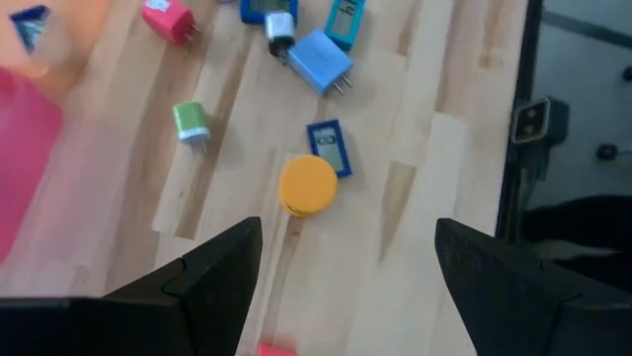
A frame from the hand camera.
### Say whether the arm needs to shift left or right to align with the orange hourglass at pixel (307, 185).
Left

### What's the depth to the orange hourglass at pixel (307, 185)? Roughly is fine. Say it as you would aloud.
Two hundred forty-three millimetres

